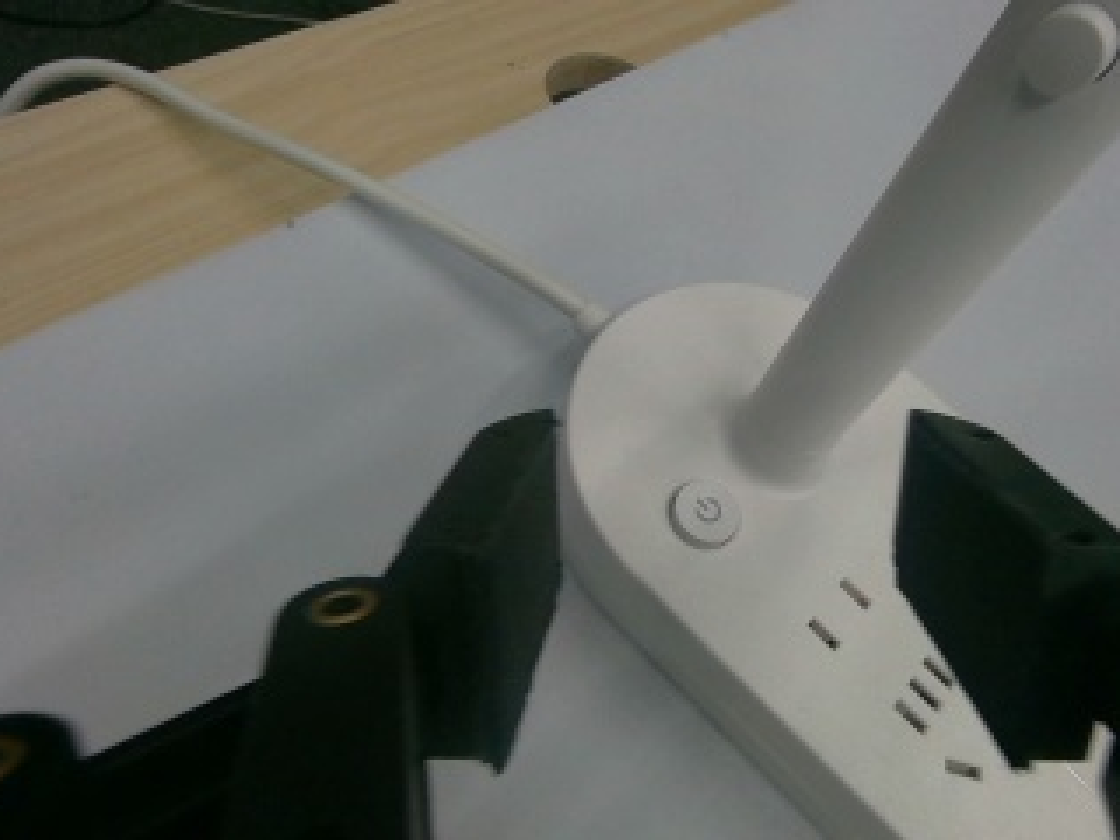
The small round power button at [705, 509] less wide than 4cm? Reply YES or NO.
YES.
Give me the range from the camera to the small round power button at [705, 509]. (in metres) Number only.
0.17
